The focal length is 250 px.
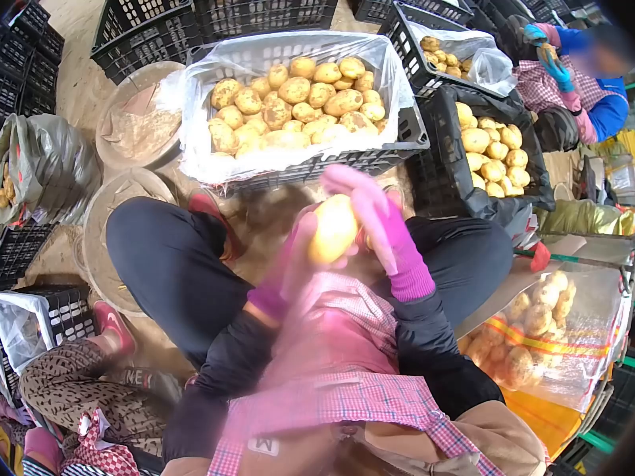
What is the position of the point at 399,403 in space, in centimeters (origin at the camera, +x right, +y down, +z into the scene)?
(9.0, 17.7, 20.7)

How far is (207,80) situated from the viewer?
47.3cm

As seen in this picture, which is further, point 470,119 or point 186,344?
point 470,119

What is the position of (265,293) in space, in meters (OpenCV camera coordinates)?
(-0.066, 0.071, 0.304)

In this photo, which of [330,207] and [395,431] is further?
[330,207]

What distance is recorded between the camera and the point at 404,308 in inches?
12.14

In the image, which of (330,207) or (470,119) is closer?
(330,207)

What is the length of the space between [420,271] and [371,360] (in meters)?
0.163

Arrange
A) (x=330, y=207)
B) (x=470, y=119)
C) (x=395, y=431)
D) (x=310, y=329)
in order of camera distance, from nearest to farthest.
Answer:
(x=395, y=431)
(x=330, y=207)
(x=310, y=329)
(x=470, y=119)

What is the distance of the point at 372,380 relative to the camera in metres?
0.266

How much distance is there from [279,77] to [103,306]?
0.885 meters

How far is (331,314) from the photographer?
0.387m

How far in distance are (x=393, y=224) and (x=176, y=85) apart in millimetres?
504

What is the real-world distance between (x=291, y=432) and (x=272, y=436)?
18 millimetres

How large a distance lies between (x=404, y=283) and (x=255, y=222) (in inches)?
19.15

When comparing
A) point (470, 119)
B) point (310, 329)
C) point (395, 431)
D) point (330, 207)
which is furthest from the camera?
point (470, 119)

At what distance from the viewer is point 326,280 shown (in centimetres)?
42.3

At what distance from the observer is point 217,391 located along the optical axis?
0.863ft

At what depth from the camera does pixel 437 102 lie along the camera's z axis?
0.508 metres

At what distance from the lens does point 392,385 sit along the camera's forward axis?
0.812 ft

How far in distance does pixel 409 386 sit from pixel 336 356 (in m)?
0.118

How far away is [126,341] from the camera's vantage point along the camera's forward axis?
1.703 ft

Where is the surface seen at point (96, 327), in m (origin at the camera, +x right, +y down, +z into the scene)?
(-0.758, 0.310, 0.539)
